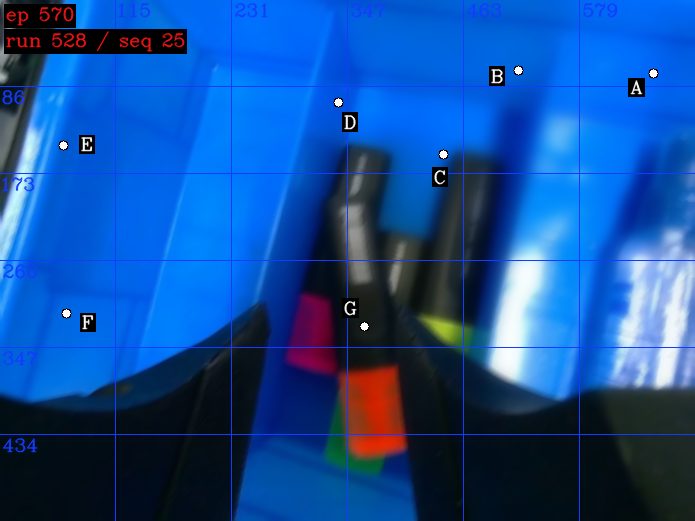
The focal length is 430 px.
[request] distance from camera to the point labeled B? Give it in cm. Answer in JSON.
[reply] {"answer_cm": 16.4}
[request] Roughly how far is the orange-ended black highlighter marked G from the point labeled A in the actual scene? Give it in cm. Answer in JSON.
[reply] {"answer_cm": 13.8}
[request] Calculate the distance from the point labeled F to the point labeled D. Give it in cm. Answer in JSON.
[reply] {"answer_cm": 14.6}
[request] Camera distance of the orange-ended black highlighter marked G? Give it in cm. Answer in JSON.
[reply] {"answer_cm": 17.5}
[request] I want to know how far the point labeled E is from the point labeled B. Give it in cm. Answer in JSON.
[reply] {"answer_cm": 17.5}
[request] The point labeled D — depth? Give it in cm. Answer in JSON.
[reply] {"answer_cm": 18.7}
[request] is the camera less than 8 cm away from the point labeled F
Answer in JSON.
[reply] {"answer": false}
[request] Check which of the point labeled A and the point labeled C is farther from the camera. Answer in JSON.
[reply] {"answer": "point labeled C"}
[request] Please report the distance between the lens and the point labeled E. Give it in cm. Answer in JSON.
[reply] {"answer_cm": 15.6}
